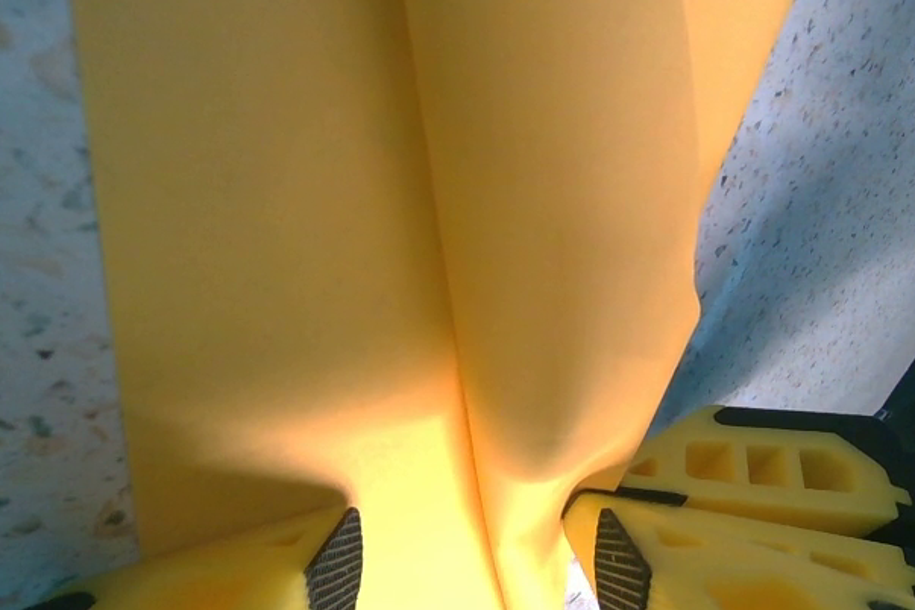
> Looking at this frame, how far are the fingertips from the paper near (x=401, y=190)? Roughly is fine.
About 6 cm.
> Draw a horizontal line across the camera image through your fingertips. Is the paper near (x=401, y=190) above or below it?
Above.
